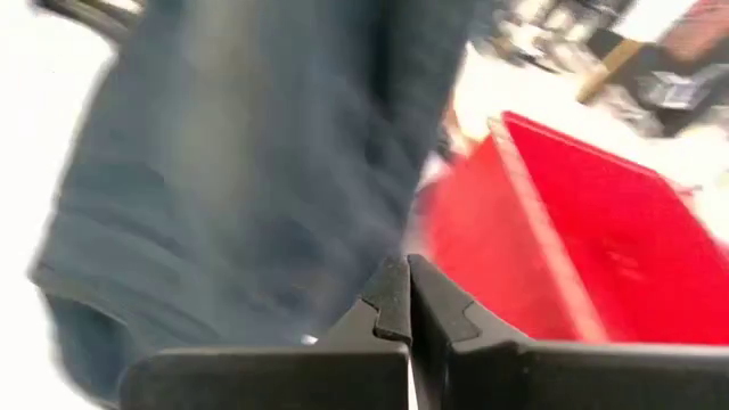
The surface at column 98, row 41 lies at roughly 58.1 centimeters from the camera.
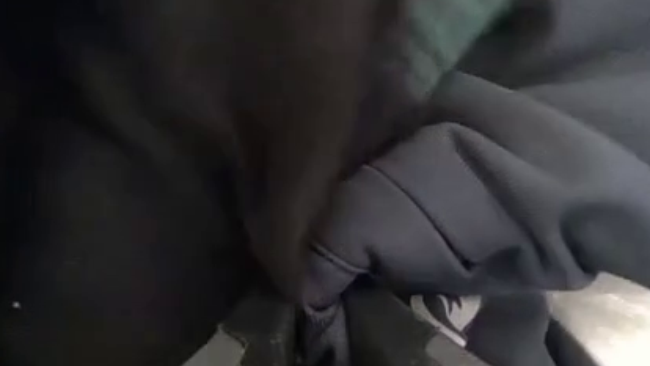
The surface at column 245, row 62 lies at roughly 10.0 centimeters from the camera.
